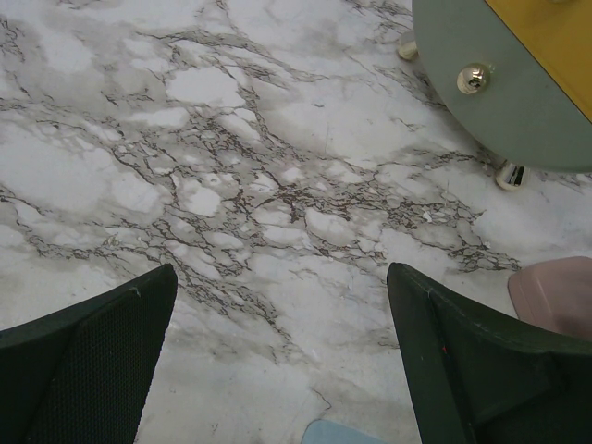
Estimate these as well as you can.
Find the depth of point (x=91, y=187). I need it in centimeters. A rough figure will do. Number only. 23
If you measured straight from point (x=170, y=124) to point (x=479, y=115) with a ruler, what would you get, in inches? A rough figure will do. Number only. 9
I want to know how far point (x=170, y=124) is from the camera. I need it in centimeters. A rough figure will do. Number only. 26
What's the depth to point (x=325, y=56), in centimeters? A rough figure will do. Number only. 32
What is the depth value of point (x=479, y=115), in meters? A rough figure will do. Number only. 0.29
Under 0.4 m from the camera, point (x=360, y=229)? yes
